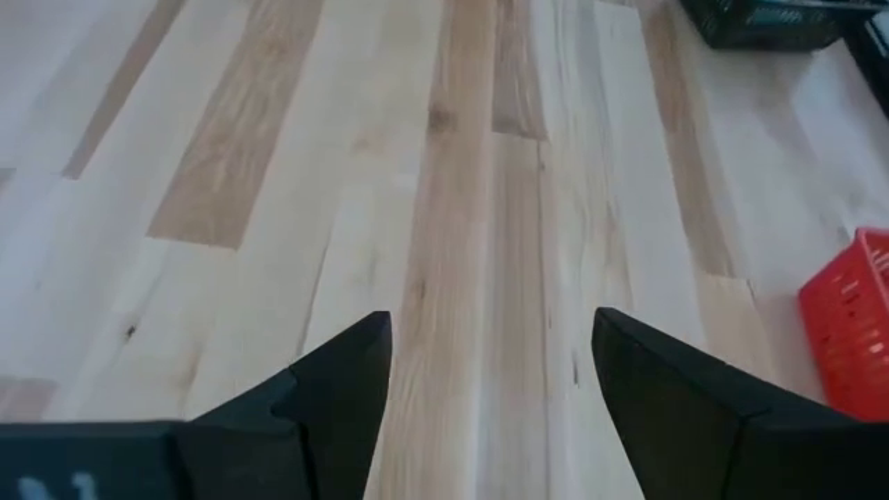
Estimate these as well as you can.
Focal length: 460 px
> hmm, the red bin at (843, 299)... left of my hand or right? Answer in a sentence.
That's right.
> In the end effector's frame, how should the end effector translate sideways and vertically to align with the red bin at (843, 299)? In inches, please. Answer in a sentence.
Go 8.2 inches right and 2.2 inches down.
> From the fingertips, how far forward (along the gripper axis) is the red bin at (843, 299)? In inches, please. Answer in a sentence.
I'd say 5.1 inches.
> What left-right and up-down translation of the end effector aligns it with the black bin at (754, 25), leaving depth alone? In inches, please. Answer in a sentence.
Jog 10.0 inches right and 4.1 inches up.
